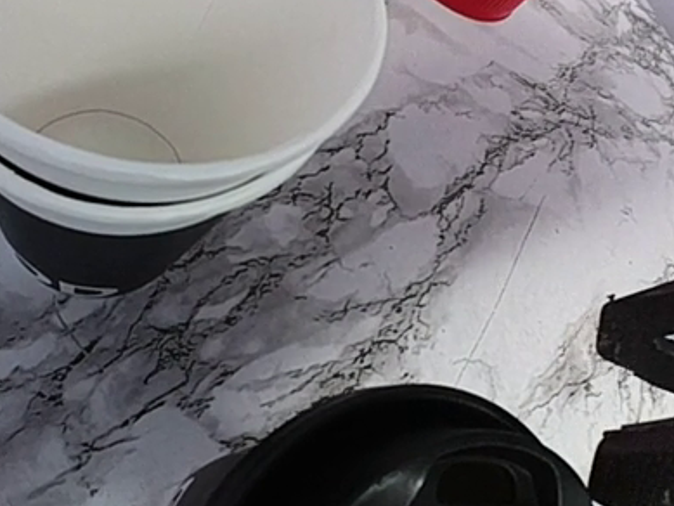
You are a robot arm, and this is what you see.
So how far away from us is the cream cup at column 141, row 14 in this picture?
143 mm
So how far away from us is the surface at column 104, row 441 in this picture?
174 mm
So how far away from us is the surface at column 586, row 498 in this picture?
109 mm
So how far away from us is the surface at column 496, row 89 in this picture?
321 mm
